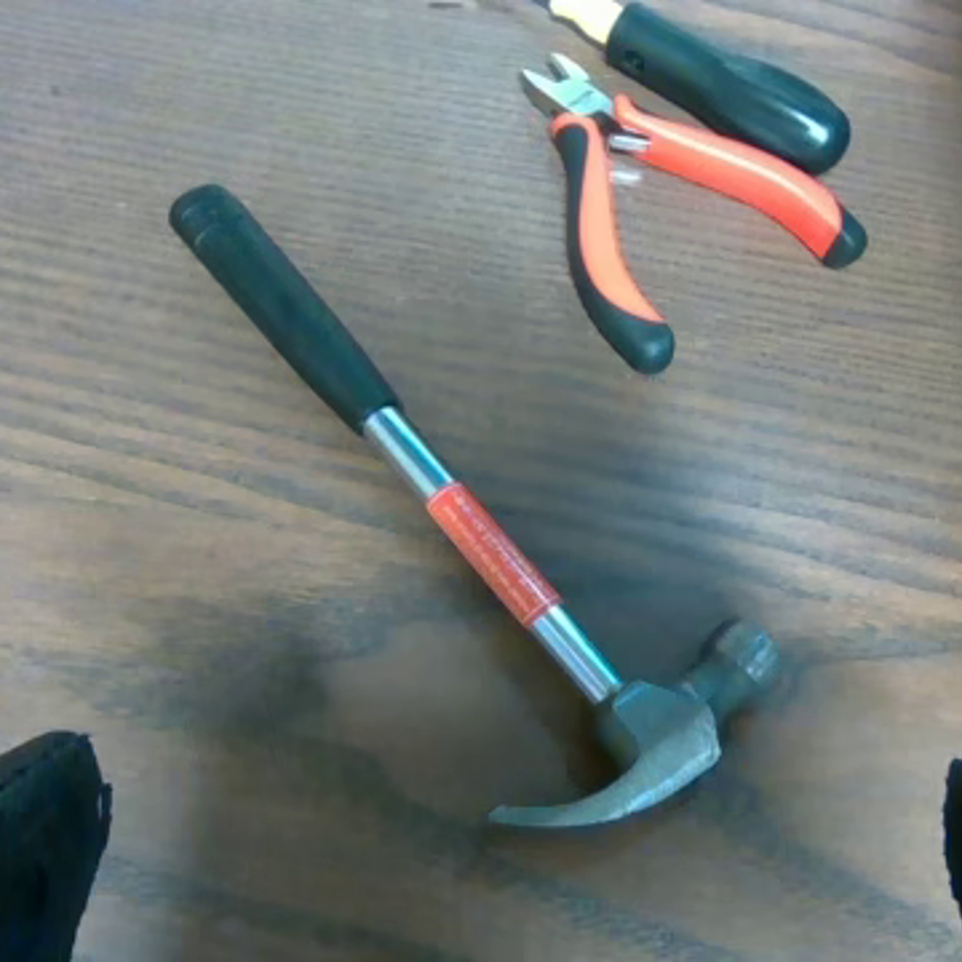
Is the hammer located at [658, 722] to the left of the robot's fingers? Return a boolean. false
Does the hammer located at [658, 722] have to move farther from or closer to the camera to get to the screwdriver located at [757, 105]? farther
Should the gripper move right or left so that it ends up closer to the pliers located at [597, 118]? right
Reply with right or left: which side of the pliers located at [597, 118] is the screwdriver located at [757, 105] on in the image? right
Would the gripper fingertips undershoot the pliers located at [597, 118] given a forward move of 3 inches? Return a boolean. true
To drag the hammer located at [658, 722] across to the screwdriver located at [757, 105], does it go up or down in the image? up
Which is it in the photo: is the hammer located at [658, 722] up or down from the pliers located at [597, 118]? down
